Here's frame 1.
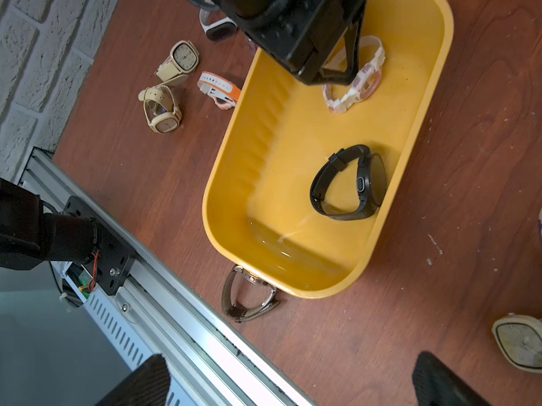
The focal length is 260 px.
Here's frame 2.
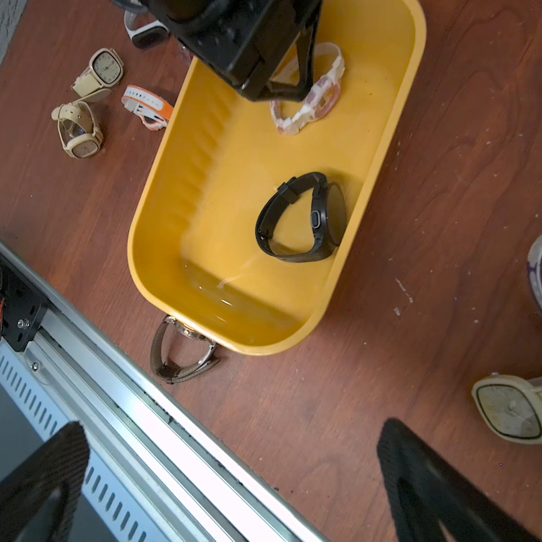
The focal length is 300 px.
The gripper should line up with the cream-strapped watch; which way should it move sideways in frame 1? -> left
